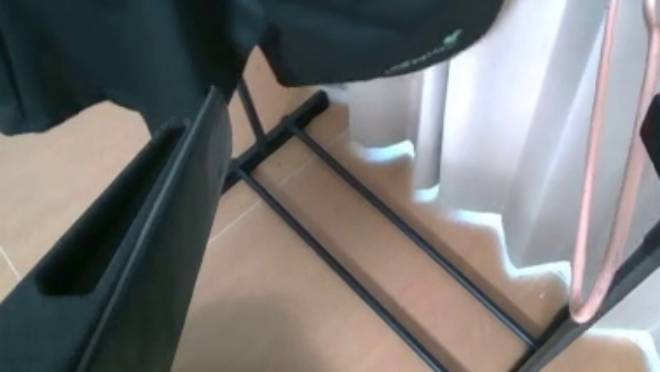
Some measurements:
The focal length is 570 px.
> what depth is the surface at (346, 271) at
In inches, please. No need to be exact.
49 in
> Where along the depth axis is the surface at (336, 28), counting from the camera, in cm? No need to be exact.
53 cm
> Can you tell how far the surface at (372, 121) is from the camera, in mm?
1277 mm
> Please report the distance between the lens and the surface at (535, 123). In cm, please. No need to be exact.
87 cm
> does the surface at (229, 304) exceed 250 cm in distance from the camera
no
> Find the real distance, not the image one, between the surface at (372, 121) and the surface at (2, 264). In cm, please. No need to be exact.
86 cm
